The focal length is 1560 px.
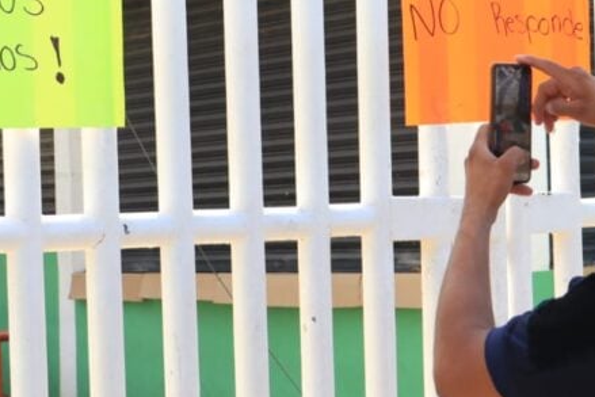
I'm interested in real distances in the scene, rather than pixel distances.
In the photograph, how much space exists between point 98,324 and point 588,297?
5.42 ft

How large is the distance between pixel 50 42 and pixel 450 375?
4.82 feet

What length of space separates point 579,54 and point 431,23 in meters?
0.54

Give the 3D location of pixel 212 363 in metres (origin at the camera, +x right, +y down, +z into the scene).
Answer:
(-0.50, 0.97, 9.16)

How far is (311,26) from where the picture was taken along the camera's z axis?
3.87m

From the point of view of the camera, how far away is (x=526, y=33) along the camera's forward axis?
4.22 meters

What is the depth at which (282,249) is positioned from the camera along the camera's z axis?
915 cm

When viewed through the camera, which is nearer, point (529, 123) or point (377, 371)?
point (529, 123)

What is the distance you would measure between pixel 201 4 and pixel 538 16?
5050mm

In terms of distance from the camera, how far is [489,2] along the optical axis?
4151 millimetres

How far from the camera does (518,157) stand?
256cm

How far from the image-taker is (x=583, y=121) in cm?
310

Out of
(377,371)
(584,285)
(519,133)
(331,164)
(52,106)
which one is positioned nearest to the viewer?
(584,285)

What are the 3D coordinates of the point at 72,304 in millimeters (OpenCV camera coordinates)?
(-1479, 694, 10327)

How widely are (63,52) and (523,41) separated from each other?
1.37 meters

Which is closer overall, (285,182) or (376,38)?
(376,38)

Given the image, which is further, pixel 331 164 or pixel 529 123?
pixel 331 164

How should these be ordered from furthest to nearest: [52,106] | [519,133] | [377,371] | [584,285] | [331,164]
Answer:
1. [331,164]
2. [377,371]
3. [52,106]
4. [519,133]
5. [584,285]

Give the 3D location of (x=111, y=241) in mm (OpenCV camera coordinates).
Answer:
(-420, 98, 3547)

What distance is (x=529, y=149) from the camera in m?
2.73

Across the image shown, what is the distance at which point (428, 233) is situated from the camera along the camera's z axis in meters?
4.11

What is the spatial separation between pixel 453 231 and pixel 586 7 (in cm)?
81

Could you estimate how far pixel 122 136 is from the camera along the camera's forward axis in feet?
33.0
